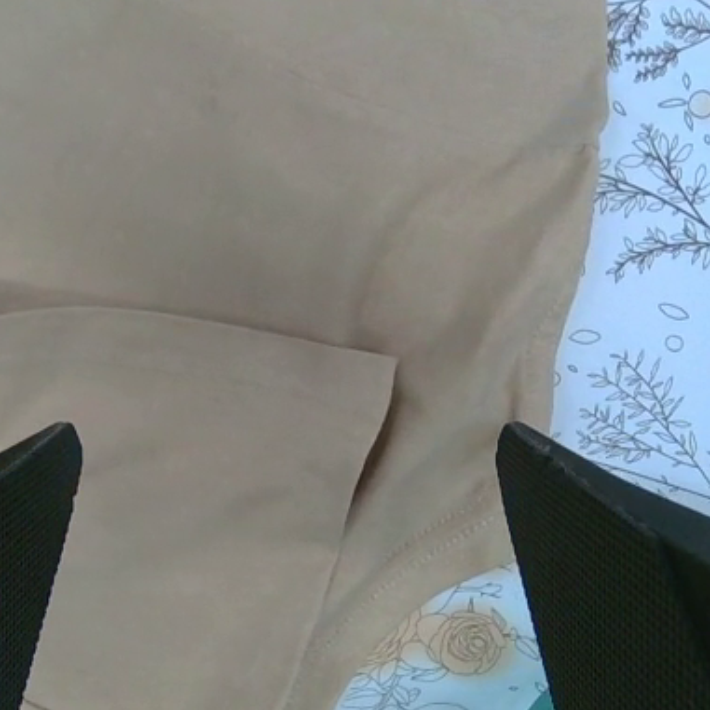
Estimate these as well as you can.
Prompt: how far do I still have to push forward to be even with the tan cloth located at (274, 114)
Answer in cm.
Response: 13.5 centimetres

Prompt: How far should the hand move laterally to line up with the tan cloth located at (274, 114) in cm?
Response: left: 0.5 centimetres

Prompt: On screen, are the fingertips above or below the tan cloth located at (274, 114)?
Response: below

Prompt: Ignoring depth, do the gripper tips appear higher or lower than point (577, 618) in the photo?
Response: higher

